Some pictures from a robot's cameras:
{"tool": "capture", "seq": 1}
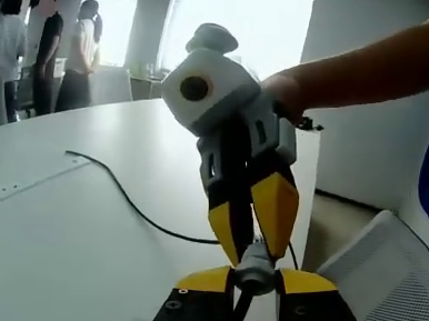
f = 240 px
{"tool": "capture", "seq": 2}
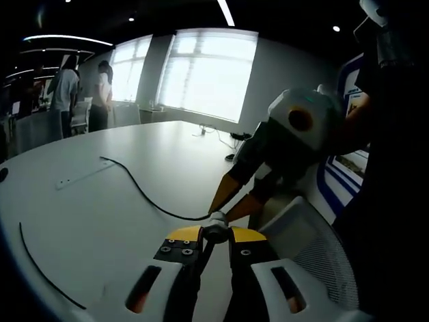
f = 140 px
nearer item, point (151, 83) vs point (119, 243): point (119, 243)
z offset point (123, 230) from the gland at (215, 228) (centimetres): 16
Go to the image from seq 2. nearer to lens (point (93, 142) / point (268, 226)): point (268, 226)
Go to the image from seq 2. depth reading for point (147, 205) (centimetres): 37
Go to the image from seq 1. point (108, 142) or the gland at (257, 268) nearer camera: gland at (257, 268)
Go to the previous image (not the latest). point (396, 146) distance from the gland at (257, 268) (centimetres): 248
